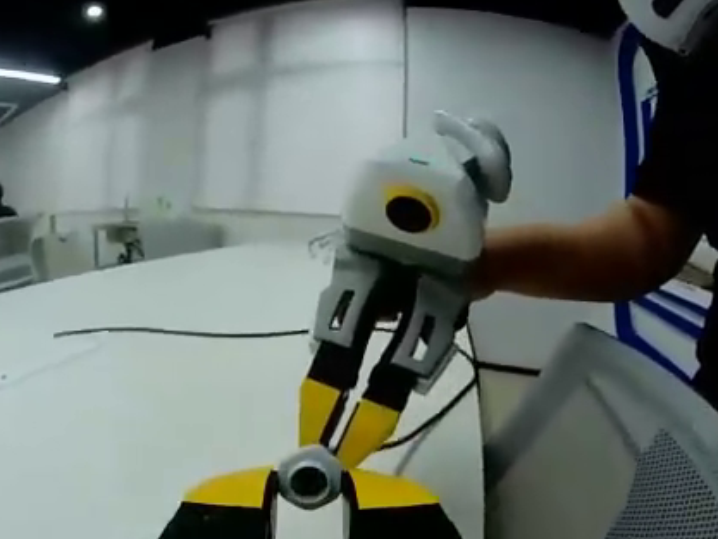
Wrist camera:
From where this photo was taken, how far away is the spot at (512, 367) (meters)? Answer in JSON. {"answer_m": 2.37}
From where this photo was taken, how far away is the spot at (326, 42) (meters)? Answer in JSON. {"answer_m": 2.48}
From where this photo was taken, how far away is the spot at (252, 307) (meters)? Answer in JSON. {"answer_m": 0.79}
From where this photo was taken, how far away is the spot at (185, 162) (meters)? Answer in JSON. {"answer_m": 2.87}
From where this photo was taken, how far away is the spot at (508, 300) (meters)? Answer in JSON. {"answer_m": 2.31}
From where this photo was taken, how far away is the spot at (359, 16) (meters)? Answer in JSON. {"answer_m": 2.40}
